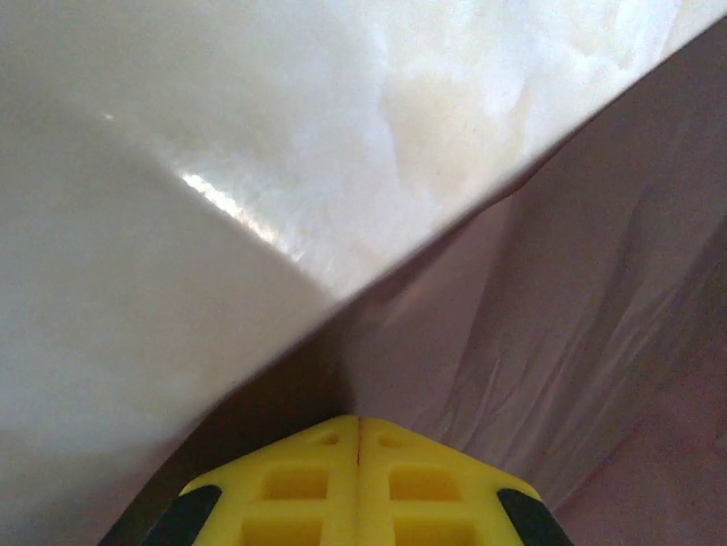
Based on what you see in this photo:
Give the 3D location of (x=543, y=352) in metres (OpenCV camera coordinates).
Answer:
(0.060, 0.024, 0.143)

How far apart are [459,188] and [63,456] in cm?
7.5

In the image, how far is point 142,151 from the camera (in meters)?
0.050

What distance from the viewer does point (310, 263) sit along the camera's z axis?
0.069 m

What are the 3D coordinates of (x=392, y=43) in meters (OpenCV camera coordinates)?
(0.005, -0.033, 0.062)

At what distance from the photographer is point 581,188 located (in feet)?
0.383

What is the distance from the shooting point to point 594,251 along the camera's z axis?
0.446ft

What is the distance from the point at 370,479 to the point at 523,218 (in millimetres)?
69

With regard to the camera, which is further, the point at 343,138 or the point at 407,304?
the point at 407,304

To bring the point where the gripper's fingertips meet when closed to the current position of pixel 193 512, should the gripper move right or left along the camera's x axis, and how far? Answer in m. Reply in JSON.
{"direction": "left", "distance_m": 0.022}

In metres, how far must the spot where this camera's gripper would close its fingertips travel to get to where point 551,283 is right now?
0.072

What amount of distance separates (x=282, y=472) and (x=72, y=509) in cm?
3.2

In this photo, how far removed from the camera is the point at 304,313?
0.073 meters

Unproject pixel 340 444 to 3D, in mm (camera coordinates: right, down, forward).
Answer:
(-3, 29, 78)

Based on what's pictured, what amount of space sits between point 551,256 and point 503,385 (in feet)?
0.134

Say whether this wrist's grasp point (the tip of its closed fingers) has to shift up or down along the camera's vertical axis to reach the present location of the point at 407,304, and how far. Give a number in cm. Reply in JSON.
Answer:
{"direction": "up", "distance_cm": 2.9}

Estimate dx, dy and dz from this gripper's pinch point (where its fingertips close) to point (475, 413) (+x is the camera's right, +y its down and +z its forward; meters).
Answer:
(0.034, 0.005, 0.036)

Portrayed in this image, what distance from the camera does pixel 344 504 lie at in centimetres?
6.1

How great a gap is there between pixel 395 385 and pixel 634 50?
0.089 meters

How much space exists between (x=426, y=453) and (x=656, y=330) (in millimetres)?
156

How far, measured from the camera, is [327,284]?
2.89 inches

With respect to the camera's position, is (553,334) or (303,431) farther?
(553,334)

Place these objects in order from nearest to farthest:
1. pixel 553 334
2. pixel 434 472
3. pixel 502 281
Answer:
pixel 434 472
pixel 502 281
pixel 553 334

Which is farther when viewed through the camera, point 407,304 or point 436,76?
point 407,304

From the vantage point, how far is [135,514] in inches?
2.92

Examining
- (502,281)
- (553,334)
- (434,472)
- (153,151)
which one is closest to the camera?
(153,151)

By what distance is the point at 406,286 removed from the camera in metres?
0.087
